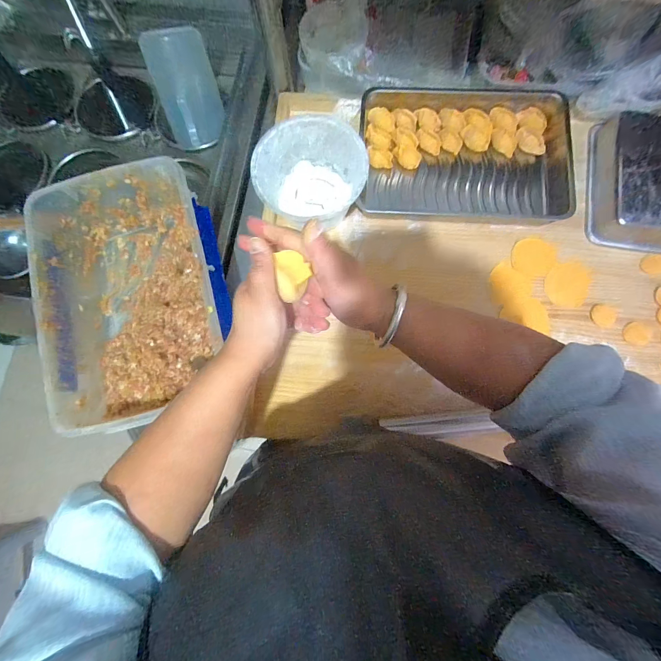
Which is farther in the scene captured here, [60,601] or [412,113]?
[412,113]

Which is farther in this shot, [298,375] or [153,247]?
[153,247]

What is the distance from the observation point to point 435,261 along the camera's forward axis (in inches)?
19.00

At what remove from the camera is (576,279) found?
0.455m

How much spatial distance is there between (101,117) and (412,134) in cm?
73.4

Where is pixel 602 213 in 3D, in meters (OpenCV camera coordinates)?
(0.434, -0.187, 0.473)

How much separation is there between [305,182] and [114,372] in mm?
438

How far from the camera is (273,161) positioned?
18.46 inches

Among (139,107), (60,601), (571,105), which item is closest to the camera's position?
(60,601)

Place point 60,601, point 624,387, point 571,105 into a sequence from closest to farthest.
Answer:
point 60,601, point 624,387, point 571,105

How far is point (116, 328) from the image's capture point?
1.709 ft

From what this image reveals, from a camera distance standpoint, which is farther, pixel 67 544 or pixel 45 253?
pixel 45 253

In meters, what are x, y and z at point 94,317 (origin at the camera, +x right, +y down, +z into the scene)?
(-0.398, -0.021, 0.500)

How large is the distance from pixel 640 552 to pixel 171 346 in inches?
20.24

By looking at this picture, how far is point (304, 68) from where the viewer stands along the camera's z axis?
0.576 metres

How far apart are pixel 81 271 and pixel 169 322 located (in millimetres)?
181

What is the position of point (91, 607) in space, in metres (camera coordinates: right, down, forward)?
(-0.142, 0.164, 0.176)

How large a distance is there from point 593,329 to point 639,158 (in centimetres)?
27.2

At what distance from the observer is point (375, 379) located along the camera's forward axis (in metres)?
0.462

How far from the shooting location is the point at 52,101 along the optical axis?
655mm

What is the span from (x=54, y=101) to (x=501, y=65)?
3.061 ft

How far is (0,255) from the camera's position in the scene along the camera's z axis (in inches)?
22.58

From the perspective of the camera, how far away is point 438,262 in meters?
0.483
